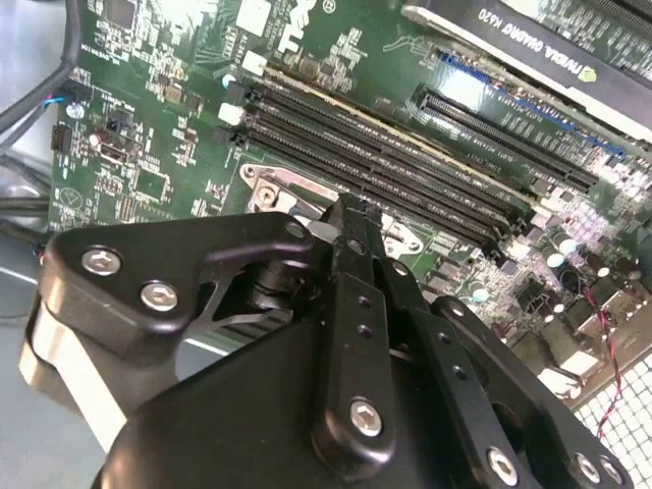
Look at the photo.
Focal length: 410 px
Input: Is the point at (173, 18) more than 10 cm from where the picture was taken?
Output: yes
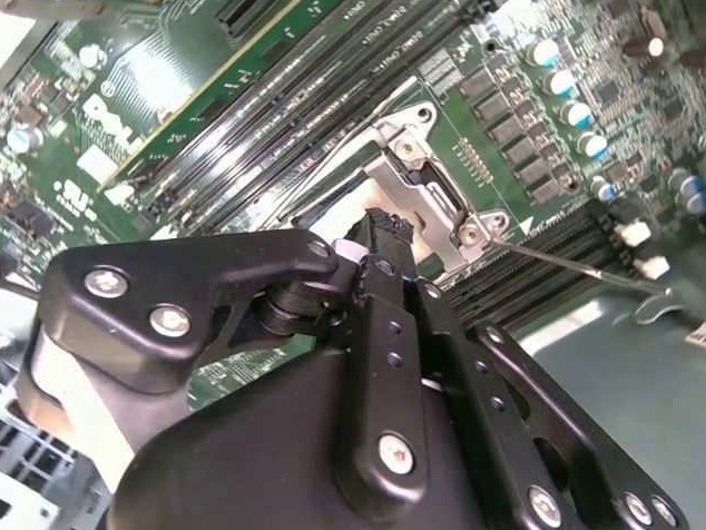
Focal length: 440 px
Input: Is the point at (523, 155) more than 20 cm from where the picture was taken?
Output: no
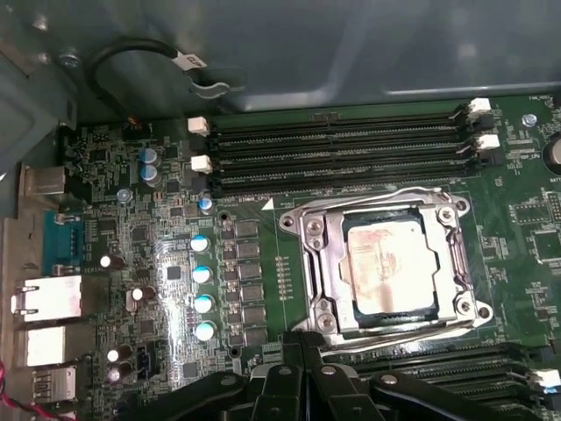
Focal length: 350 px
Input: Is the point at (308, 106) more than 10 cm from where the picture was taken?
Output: yes
